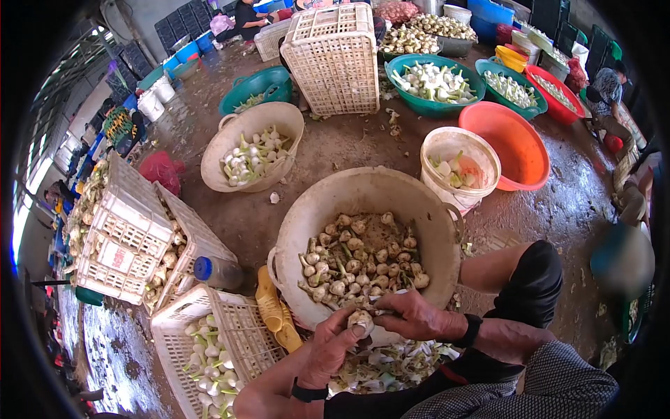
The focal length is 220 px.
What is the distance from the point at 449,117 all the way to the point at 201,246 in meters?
1.281

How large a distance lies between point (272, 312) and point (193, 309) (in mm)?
280

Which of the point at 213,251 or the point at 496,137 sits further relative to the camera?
the point at 496,137

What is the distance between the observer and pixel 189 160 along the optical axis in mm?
1222

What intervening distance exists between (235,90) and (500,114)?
1708 mm

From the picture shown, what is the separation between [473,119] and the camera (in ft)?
2.708

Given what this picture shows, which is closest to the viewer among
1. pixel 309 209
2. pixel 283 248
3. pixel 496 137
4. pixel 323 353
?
pixel 323 353

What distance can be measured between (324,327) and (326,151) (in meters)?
0.819

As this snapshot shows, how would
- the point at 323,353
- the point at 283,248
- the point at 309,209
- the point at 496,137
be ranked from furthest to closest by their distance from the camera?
1. the point at 496,137
2. the point at 309,209
3. the point at 283,248
4. the point at 323,353

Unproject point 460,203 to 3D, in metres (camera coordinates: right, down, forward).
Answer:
(0.365, -0.038, 0.583)

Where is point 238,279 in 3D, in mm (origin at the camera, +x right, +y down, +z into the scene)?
(-358, 220, 664)

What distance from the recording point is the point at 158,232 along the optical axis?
47.2 centimetres

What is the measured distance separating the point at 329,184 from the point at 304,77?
510mm

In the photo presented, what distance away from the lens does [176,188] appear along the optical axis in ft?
2.894

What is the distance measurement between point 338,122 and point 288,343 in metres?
1.032

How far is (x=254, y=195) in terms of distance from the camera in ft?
3.046

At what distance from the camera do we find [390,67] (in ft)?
3.148

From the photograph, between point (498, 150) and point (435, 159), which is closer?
point (435, 159)

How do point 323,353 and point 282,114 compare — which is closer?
point 323,353

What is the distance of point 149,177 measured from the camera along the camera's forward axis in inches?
29.43

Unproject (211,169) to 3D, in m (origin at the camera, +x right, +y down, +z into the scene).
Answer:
(-0.641, -0.231, 0.901)

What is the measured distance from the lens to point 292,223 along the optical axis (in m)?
0.661

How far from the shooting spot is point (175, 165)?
4.070 feet
